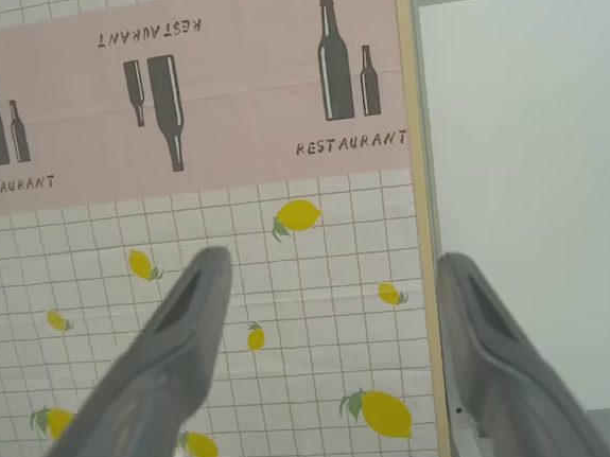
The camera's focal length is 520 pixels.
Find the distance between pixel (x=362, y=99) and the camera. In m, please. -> About 0.757 m.
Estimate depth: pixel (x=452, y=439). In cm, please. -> About 84.9 cm.
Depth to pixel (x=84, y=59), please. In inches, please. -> About 31.9 in.
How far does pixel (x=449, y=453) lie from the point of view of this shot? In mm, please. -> About 833 mm.
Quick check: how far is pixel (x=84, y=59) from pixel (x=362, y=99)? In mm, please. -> About 437 mm.
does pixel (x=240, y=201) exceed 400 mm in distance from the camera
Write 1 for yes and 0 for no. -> 1
